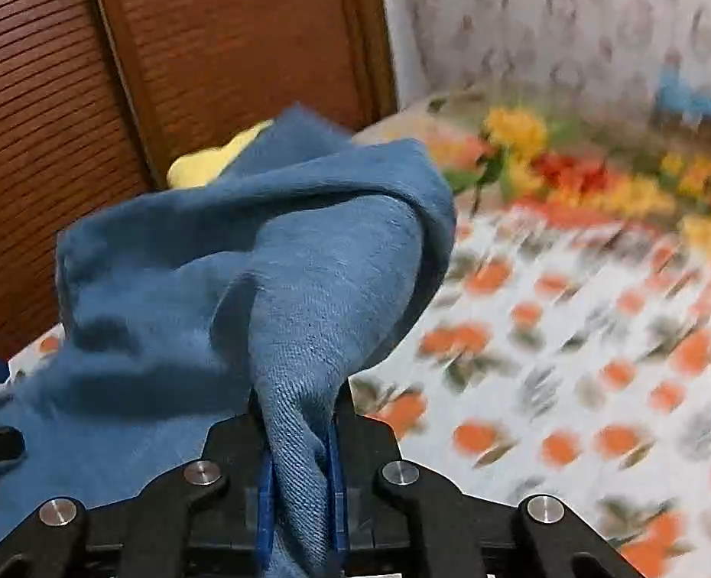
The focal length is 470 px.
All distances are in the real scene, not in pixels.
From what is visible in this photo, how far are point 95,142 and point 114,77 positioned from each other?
0.130m

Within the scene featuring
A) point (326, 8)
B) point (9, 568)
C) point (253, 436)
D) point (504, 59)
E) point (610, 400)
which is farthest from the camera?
point (504, 59)

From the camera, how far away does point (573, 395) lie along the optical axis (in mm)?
304

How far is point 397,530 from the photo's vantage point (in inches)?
2.81

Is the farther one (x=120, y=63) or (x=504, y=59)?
(x=504, y=59)

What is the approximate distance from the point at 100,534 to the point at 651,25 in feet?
6.179

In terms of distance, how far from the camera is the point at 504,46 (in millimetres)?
1646

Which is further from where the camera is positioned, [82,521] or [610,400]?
[610,400]

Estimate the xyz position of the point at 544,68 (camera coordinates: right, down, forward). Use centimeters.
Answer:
(74.7, -82.4, 160.2)

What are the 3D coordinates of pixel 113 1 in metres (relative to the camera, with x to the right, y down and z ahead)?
(-0.432, -0.528, 0.684)

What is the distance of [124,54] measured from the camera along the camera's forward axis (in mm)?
742

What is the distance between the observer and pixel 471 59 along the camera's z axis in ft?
5.763

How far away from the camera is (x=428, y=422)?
1.017ft

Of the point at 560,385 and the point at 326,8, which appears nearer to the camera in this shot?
the point at 560,385

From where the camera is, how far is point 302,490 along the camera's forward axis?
0.280 feet

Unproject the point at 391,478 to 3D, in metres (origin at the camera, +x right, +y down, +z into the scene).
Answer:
(0.007, 0.033, 0.080)

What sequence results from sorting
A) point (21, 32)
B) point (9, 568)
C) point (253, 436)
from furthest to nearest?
point (21, 32), point (253, 436), point (9, 568)

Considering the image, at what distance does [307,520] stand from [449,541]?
1.20 inches

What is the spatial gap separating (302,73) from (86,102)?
0.577 metres

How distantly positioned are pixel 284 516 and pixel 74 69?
88.4 centimetres

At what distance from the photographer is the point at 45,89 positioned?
0.653m

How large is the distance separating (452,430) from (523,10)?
176.0cm

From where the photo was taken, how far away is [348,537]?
0.070 metres
